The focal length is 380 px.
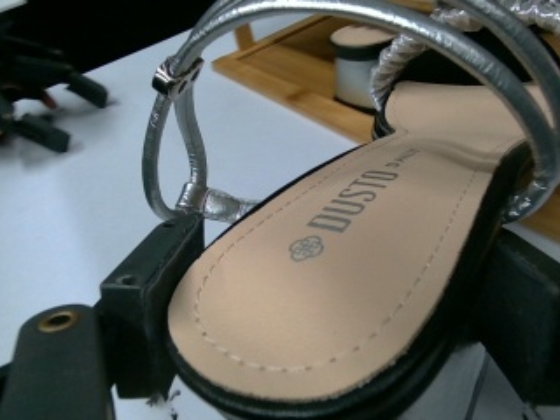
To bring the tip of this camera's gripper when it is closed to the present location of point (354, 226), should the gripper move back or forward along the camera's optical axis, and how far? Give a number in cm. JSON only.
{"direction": "back", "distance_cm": 3.4}

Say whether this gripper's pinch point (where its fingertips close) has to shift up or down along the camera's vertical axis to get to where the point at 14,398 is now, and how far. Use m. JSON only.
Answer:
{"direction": "down", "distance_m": 0.017}

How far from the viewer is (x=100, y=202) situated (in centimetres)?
29.1

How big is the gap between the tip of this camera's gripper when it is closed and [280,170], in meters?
0.161

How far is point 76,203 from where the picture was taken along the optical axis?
298 mm

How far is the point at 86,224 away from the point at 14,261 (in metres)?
0.050

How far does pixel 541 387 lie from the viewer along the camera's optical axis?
0.065 m

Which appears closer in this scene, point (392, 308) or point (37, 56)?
point (392, 308)

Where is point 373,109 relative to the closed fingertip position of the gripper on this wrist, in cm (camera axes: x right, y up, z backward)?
(5.8, 8.1, -16.9)

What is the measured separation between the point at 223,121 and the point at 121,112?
134 mm

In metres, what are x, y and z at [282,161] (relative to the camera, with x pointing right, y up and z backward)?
(0.002, 0.035, -0.275)

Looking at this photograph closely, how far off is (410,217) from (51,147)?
36.7 centimetres

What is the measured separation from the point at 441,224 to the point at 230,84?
351 millimetres

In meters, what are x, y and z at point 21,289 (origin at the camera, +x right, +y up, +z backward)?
(-0.160, -0.050, -0.240)

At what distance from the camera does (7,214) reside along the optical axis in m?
0.308

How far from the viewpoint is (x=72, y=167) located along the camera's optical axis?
342 millimetres

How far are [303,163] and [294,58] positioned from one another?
0.173 m

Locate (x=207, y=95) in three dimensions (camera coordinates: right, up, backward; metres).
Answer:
(-0.072, 0.115, -0.384)

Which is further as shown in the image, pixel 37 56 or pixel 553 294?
pixel 37 56

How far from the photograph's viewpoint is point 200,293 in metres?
0.072

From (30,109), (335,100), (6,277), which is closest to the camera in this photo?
(6,277)

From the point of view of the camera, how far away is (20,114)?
1.479 ft

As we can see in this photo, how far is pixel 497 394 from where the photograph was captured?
130 mm

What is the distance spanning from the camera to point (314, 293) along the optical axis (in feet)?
0.217

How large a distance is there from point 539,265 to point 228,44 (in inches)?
18.65

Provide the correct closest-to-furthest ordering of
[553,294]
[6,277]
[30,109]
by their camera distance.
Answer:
1. [553,294]
2. [6,277]
3. [30,109]
